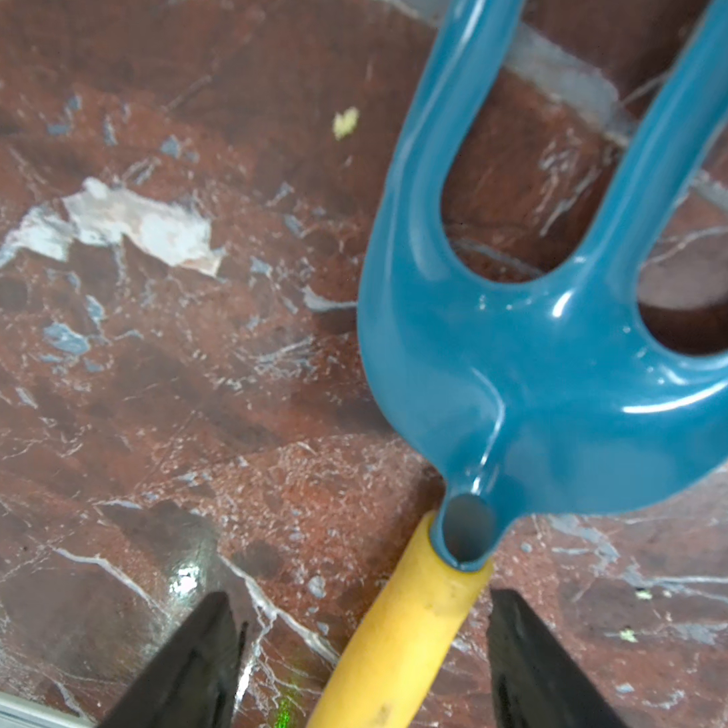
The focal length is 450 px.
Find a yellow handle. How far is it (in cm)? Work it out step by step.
Location: (379, 683)
Edges: (356, 630), (435, 674)
Apparent size = sqrt((435 - 356)^2 + (674 - 630)^2) = 90 px
Physical size: about 2.0 cm
Distance = focal length * physical size / apparent size = 450 * 2.0 / 90 = 10.0 cm
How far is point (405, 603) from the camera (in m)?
0.098
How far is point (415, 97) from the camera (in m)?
0.066
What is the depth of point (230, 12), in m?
0.068
